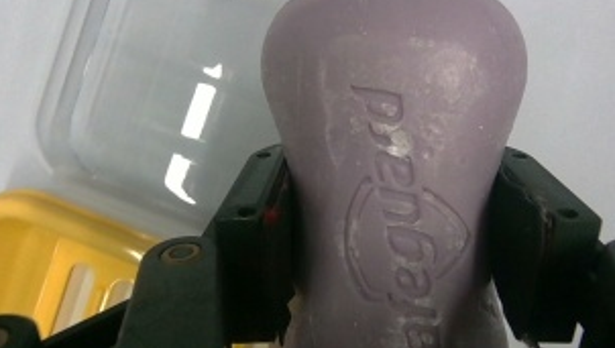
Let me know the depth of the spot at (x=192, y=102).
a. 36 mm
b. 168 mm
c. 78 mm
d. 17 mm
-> b
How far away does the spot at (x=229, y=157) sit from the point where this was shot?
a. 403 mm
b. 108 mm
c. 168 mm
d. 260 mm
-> c
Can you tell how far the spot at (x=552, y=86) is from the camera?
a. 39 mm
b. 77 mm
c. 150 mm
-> c
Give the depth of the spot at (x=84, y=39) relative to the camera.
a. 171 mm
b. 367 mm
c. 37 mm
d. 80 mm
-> a
